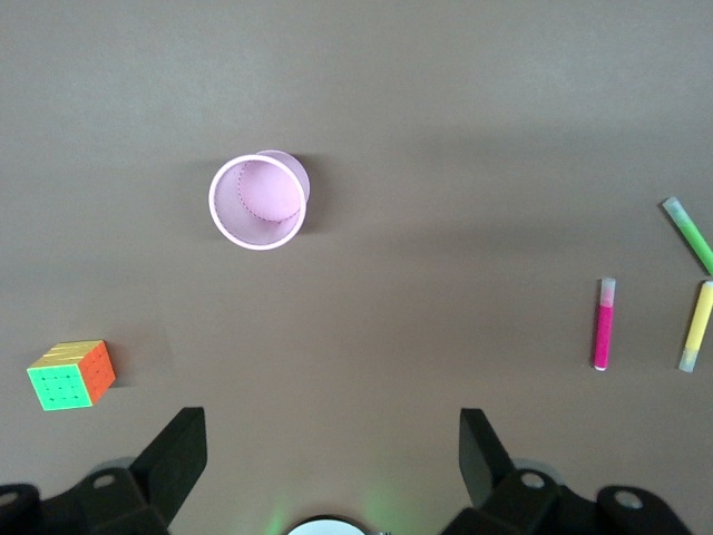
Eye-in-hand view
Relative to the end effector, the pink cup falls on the left.
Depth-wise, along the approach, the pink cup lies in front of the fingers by 335 millimetres.
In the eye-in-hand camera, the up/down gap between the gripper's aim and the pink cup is 120 millimetres up.
